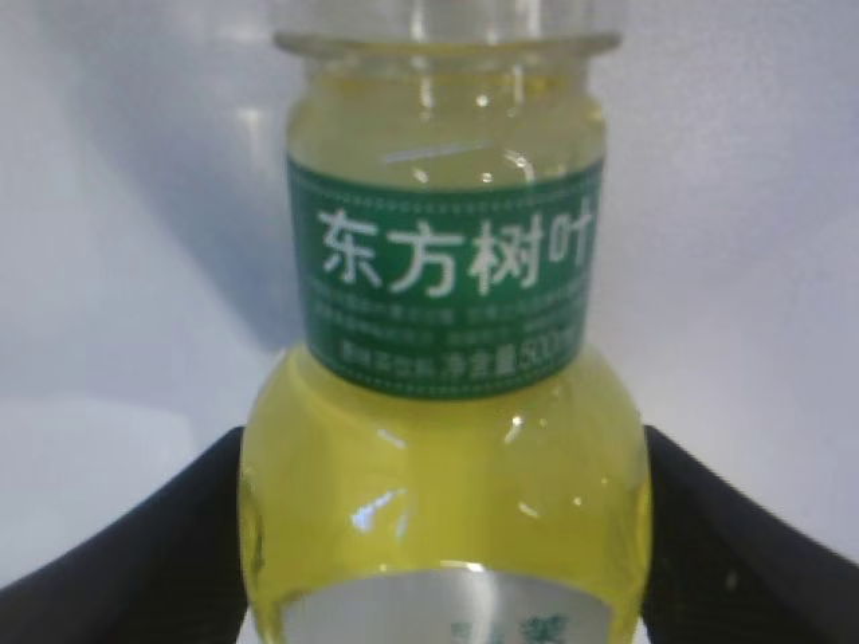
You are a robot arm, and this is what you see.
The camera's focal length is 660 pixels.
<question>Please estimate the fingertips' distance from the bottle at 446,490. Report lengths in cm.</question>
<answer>Around 4.0 cm to the bottle at 446,490.</answer>
